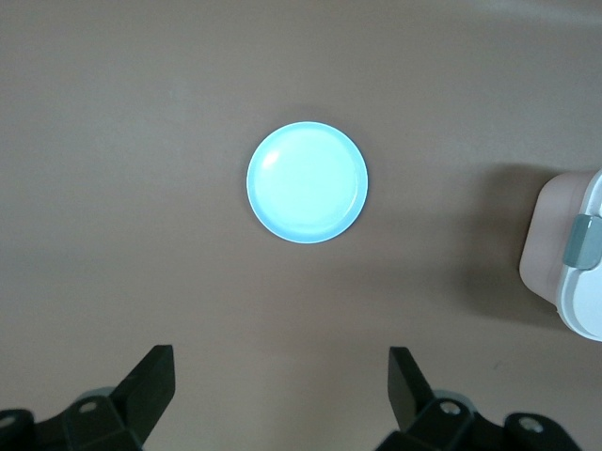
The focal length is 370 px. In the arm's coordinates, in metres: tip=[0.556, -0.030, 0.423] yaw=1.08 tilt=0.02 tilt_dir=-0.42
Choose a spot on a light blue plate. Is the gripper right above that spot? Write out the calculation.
Light blue plate: at (308, 174)
Going straight down, the gripper lands at: (297, 240)
Error right in the picture ≈ 0.019 m
Error up in the picture ≈ 0.103 m
Picture right, in the arm's axes = (cos(yaw), sin(yaw)) = (cos(1.08), sin(1.08)) = (0.471, 0.882)
Picture up, in the arm's axes = (-sin(yaw), cos(yaw)) = (-0.882, 0.471)
Move = error right * picture right + error up * picture up = 0.019 * (0.471, 0.882) + 0.103 * (-0.882, 0.471) = (-0.082, 0.065) m
Goal = tip + move = (0.556, -0.030) + (-0.082, 0.065) = (0.474, 0.035) m
Length of the move = sqrt((-0.082)^2 + 0.065^2) = 0.105 m
Lined up (within 0.02 m)? 0.105 >= 0.02, so no
